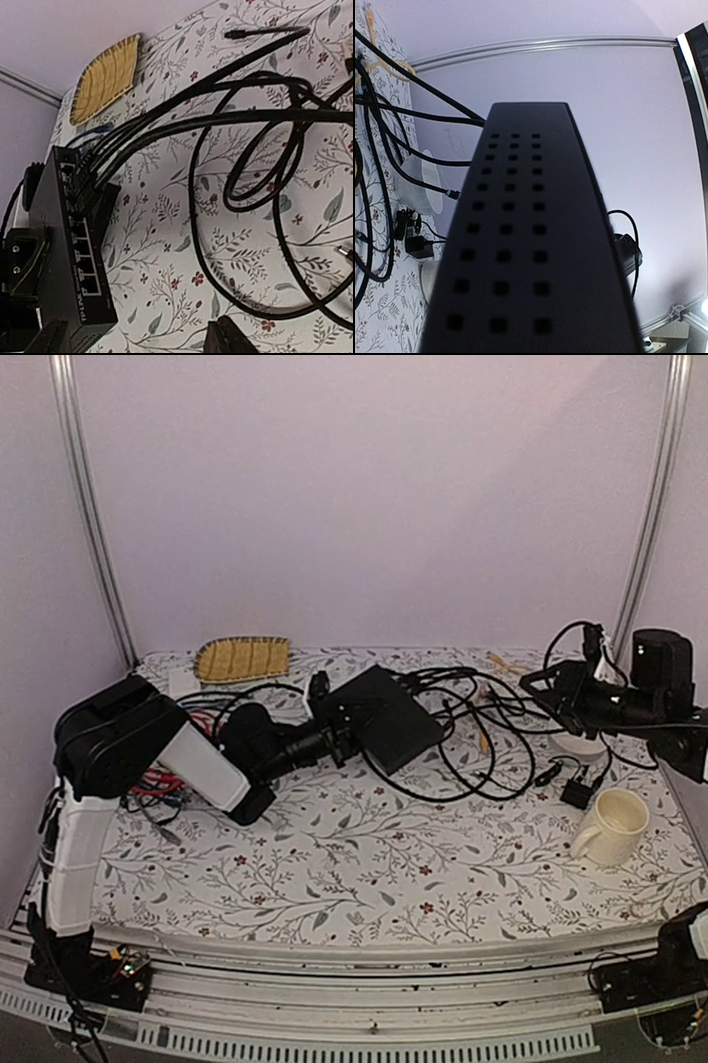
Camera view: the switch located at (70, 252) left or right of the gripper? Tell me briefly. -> Left for the switch located at (70, 252).
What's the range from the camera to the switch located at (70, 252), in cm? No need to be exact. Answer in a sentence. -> It's 24 cm away.
